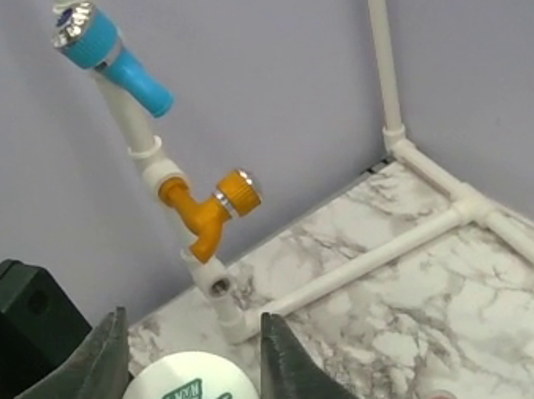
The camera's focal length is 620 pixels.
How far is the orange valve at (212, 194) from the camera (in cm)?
53.3
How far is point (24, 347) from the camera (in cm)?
19.5
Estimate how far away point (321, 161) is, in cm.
94.8
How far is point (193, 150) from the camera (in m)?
0.821
